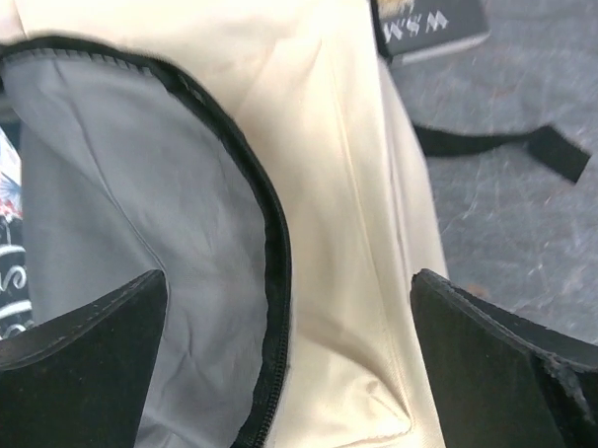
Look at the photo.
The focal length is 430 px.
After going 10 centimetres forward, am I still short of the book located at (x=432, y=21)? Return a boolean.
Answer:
true
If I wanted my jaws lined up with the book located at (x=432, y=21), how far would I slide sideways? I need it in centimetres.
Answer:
right: 10 centimetres
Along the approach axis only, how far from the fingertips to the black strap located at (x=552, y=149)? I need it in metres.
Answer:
roughly 0.16 metres
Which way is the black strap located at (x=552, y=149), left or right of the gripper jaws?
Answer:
right
